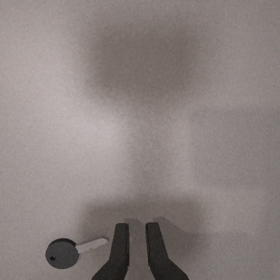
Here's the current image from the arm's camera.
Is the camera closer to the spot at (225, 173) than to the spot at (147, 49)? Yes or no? No.
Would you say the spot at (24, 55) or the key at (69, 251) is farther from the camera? The key at (69, 251).
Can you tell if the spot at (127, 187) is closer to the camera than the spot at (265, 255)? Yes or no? Yes.
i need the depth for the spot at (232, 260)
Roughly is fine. 0.16 metres.
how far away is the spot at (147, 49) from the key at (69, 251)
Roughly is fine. 0.15 metres.
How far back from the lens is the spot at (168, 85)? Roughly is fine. 0.13 metres.
